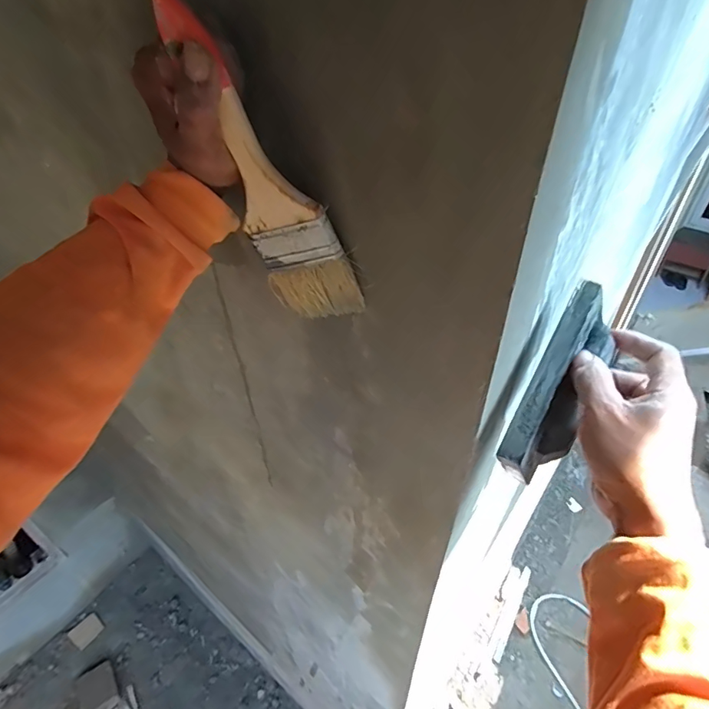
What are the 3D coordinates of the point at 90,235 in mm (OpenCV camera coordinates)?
(-175, -79, 296)

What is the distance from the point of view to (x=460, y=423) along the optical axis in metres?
0.326

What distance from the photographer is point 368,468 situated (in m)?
0.461

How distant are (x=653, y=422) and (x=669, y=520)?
5.6 centimetres

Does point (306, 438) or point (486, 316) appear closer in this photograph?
point (486, 316)

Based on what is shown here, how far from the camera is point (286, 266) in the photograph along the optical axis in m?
0.318

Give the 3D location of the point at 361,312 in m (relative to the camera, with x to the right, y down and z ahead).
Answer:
(0.005, -0.031, 0.331)

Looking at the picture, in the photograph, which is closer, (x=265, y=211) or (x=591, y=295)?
(x=265, y=211)

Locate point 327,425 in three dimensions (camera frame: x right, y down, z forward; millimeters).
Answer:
(-29, 75, 473)

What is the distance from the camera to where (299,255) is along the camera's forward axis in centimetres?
30.8

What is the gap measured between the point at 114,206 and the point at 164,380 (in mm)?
510

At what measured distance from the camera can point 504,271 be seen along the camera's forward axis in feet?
0.776

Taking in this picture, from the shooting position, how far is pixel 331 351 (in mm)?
397

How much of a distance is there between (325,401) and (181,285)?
18.4cm

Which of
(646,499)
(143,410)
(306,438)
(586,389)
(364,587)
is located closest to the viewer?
(646,499)

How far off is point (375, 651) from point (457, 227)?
2.788 feet

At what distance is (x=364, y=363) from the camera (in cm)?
36.9

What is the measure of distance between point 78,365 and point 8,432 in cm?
5.4

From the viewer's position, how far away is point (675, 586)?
229mm

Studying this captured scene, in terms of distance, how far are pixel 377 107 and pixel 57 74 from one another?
14.91 inches

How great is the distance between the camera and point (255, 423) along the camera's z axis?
2.021 ft

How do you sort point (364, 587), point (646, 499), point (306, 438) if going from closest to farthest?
point (646, 499) < point (306, 438) < point (364, 587)

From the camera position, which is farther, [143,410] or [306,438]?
[143,410]
